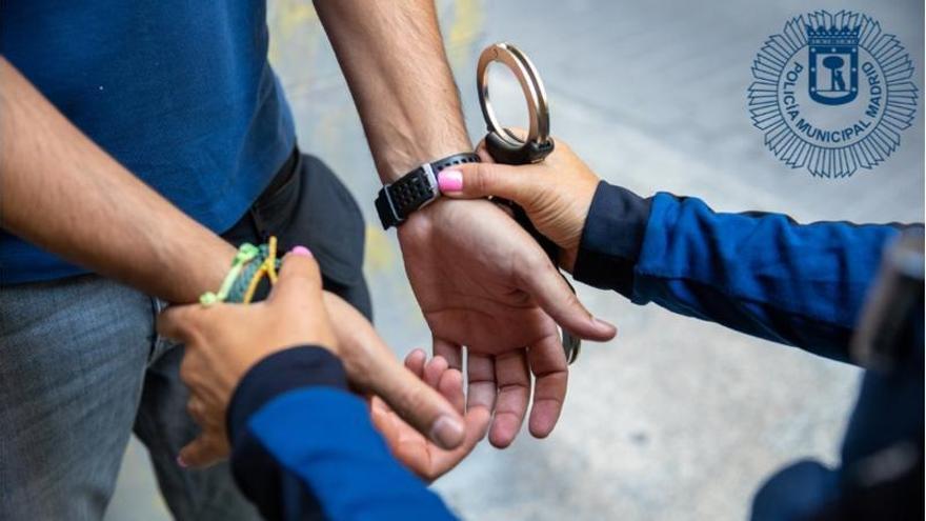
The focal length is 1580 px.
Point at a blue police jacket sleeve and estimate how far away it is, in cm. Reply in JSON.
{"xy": [735, 264], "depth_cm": 98.2}
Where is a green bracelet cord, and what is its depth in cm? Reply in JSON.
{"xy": [246, 274], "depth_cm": 91.1}
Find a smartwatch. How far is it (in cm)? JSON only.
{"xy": [415, 189], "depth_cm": 105.8}
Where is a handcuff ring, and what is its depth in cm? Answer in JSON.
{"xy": [530, 96], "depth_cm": 100.0}
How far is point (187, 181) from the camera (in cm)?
103.8
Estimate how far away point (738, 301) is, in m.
0.985
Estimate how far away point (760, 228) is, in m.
0.986
